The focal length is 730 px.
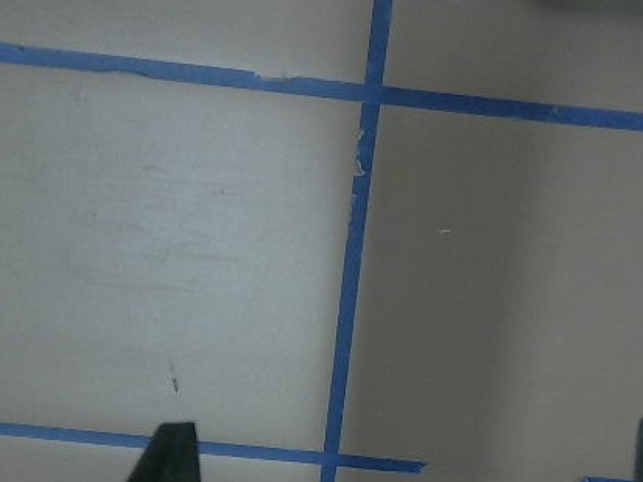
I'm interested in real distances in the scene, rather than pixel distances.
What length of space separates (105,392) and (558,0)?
0.346m

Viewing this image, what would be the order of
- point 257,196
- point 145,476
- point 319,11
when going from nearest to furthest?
point 145,476, point 319,11, point 257,196

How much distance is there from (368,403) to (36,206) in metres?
0.227

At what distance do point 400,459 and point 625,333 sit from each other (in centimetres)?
16.1

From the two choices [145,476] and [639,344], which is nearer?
[145,476]

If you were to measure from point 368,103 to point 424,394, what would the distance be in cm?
18.2

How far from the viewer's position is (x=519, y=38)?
37.8cm

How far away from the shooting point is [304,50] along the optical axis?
38.7 cm

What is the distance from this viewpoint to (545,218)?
0.408 metres

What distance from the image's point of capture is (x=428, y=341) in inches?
17.17

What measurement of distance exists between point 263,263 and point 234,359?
0.216 feet

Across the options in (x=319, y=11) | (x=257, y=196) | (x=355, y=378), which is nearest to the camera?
(x=319, y=11)

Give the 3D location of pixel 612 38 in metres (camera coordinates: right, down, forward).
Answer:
(0.152, -0.106, 0.375)

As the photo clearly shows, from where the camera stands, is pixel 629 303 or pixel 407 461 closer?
pixel 629 303

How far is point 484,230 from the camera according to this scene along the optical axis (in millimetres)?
412

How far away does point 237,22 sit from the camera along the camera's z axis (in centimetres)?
38.5

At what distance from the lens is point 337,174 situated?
40.7 centimetres

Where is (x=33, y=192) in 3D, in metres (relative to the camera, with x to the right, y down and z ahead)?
(-0.161, -0.027, 0.419)

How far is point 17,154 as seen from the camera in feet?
1.356

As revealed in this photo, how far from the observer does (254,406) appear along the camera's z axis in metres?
0.456

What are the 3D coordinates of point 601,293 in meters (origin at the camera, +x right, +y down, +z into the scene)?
(0.165, 0.031, 0.420)

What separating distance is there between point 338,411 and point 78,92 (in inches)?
9.44

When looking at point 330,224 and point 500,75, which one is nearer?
point 500,75
